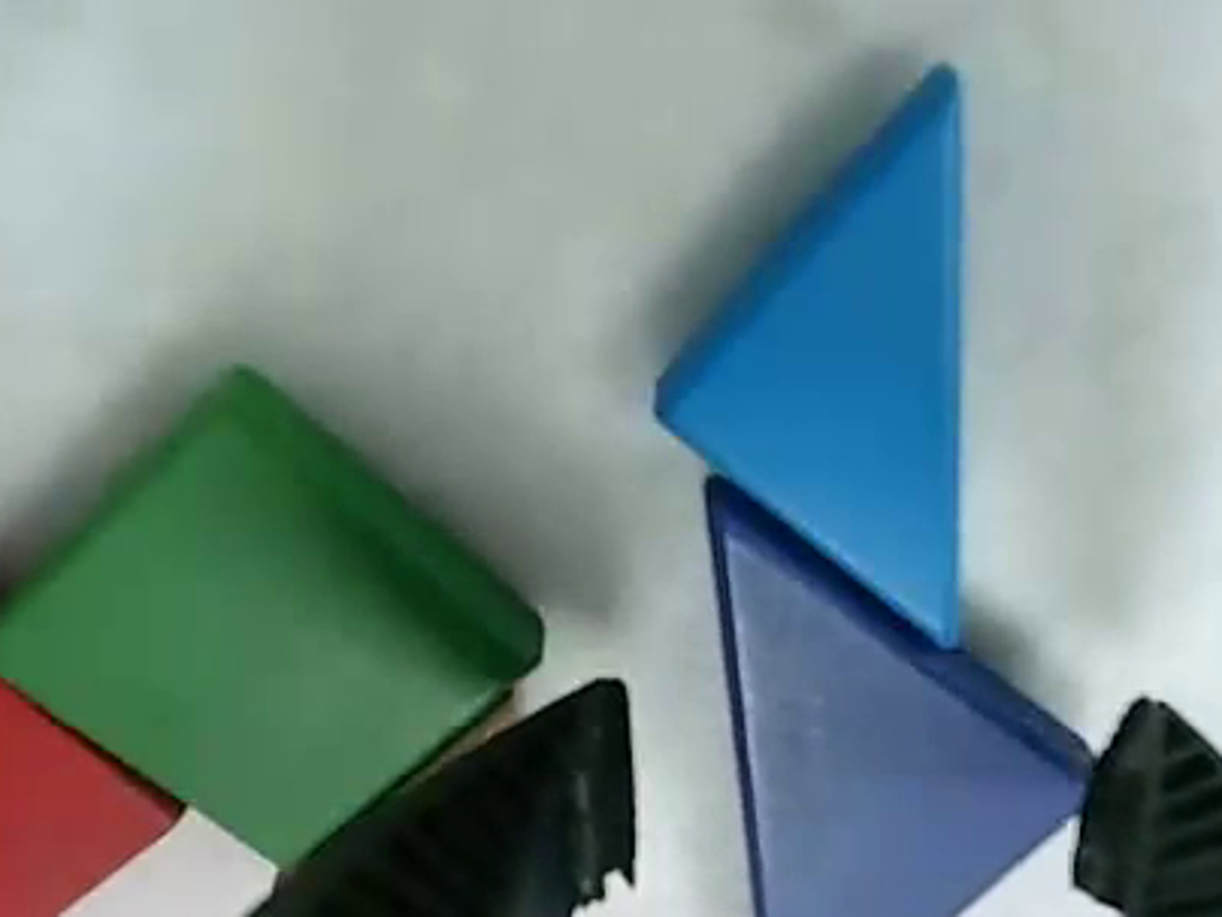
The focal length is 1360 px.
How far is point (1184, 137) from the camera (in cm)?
11.3
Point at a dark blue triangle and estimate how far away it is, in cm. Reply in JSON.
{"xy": [881, 782], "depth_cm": 13.2}
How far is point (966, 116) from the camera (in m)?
0.111
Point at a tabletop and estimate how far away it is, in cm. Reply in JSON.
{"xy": [170, 101], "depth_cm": 10.5}
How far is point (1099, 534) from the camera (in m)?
0.129
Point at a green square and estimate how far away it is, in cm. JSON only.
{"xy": [255, 612], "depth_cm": 11.9}
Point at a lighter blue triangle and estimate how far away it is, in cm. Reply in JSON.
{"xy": [851, 367], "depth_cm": 11.3}
